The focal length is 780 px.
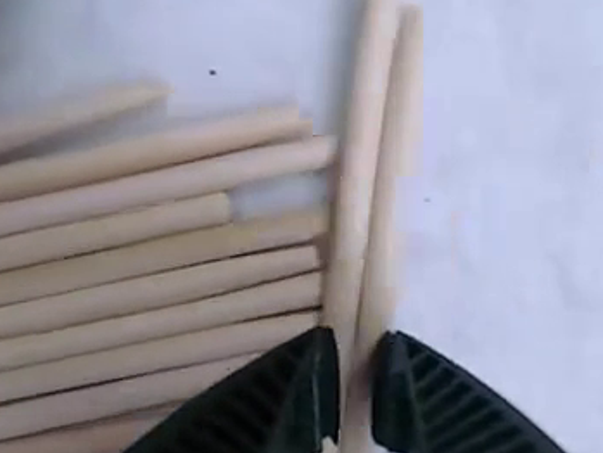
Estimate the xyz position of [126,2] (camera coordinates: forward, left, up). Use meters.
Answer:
(0.122, 0.027, 0.034)

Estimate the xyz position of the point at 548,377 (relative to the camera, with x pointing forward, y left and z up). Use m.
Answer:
(0.127, -0.041, -0.025)

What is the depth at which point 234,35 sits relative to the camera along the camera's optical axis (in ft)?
0.40

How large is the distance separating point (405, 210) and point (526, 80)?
0.088 feet

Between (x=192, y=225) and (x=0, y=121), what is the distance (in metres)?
0.04

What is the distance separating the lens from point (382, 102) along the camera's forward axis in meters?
0.12

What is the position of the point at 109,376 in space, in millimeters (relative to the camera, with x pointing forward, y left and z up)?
(137, 32, -25)

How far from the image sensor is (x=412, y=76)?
117 mm

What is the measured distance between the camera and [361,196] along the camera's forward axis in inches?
4.84

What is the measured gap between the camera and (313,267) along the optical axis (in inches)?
4.98

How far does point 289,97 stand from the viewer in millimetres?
121

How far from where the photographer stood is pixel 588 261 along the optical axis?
0.396 ft

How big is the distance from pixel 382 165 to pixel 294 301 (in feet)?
0.09

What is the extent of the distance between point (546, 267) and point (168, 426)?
0.06 metres

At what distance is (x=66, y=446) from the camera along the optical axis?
0.14m

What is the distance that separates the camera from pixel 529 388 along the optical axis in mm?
128

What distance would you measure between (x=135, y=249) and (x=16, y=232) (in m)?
0.02

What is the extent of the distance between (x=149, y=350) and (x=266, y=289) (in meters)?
0.02
